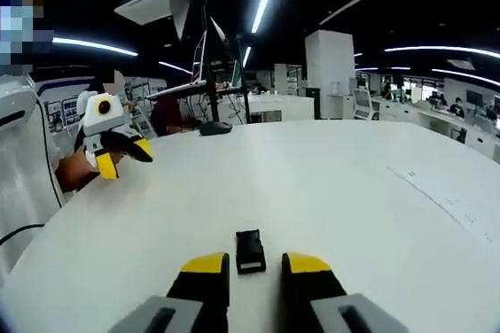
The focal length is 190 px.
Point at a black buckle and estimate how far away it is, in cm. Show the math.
Position in the image: (251, 251)
Edge pixels: (235, 253), (264, 250)
Size in the image = √((264 − 235)² + (253 − 250)²) = 29 px
Physical size ≈ 2.1 cm
Depth = focal length × physical size / size in the image = 190 × 2.1 / 29 = 13.8 cm
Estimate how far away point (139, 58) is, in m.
3.82
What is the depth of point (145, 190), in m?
0.25
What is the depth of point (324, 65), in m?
3.84
